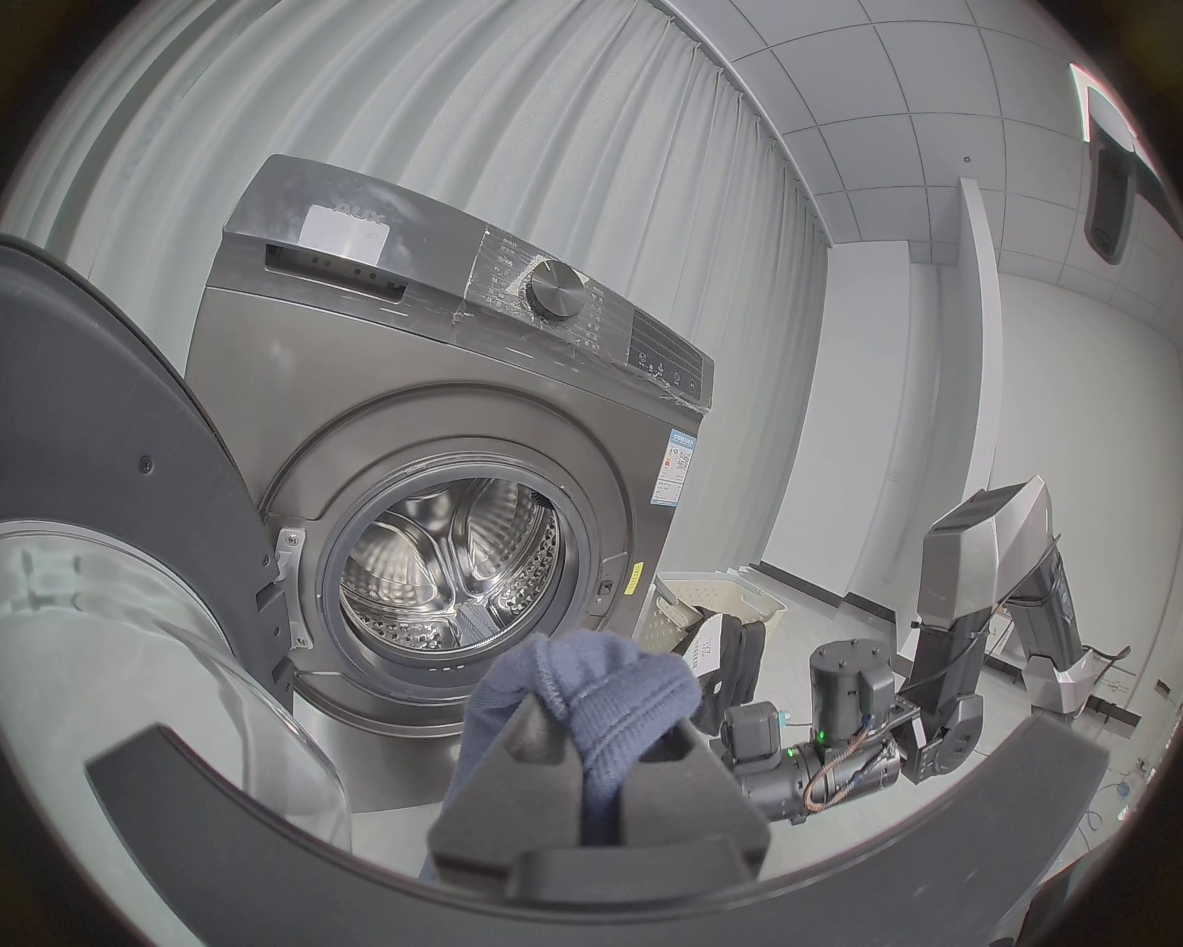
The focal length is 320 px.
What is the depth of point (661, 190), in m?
0.978
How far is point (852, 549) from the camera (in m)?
1.824
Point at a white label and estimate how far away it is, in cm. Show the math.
Location: (679, 449)
Endpoints: (663, 505), (684, 433)
Span in the image = √((684 - 663)² + (505 - 433)²) = 75 px
Real span ≈ 11.2 cm
Distance = focal length × real span / span in the image = 320 × 11.2 / 75 = 47.8 cm
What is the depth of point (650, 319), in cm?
38.1
